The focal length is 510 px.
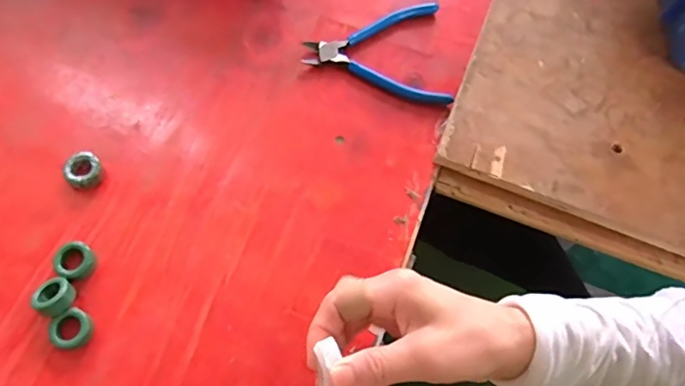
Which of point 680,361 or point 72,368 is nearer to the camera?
point 680,361

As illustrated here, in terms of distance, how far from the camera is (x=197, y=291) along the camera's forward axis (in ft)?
1.352

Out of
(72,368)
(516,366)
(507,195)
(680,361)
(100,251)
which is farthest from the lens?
(507,195)

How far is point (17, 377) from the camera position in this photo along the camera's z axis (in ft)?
1.236

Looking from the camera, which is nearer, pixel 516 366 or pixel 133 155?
pixel 516 366

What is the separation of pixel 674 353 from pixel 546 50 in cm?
30.9

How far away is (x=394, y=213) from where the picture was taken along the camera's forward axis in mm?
453

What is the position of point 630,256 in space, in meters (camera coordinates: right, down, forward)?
(0.254, 0.056, 0.460)

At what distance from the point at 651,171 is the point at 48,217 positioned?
535mm

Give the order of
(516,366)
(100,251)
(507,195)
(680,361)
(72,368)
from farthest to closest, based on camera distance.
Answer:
(507,195) > (100,251) > (72,368) > (680,361) > (516,366)

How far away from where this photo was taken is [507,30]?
52.4cm

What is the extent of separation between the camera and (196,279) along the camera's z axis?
0.416 m

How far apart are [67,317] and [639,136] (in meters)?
0.517

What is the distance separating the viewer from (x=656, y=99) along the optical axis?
1.643 ft

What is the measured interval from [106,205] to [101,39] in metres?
0.183

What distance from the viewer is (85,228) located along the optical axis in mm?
427

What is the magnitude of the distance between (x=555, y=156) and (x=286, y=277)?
265 mm

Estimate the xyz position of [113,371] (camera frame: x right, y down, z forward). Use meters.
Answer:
(-0.174, 0.136, 0.381)

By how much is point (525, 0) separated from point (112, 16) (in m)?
0.428

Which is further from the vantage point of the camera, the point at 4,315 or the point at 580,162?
the point at 580,162

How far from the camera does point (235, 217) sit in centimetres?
43.8

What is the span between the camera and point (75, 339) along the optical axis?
0.382 metres

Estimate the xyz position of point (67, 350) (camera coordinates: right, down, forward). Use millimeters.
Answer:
(-211, 120, 382)
